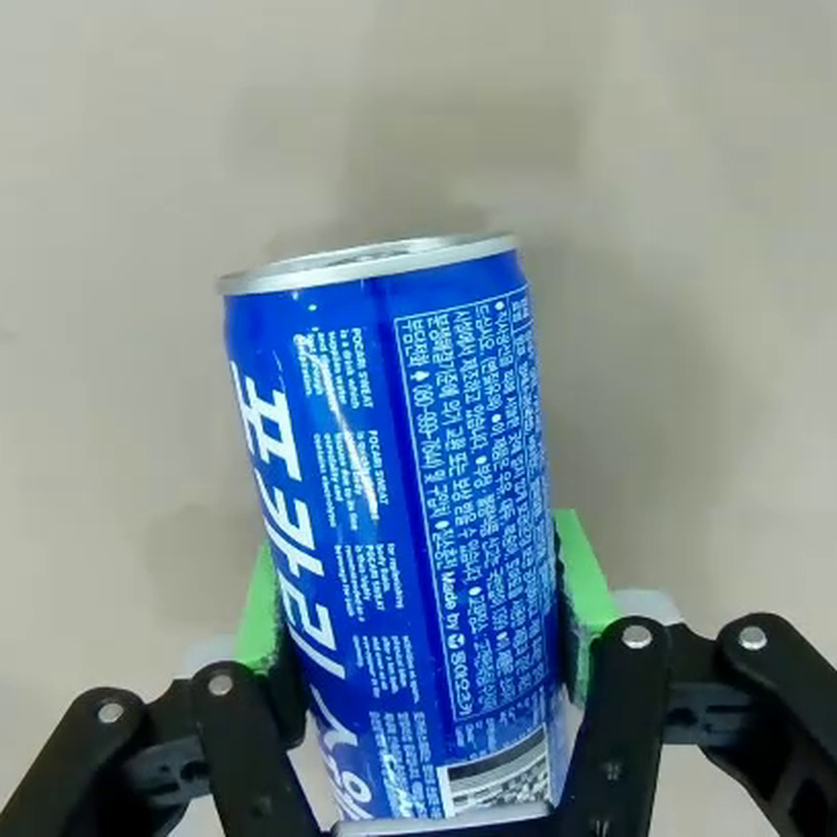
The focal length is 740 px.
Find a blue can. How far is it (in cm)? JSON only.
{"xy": [384, 360], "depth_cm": 9.7}
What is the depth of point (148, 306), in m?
0.175
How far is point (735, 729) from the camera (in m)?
0.091
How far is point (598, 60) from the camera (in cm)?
16.1
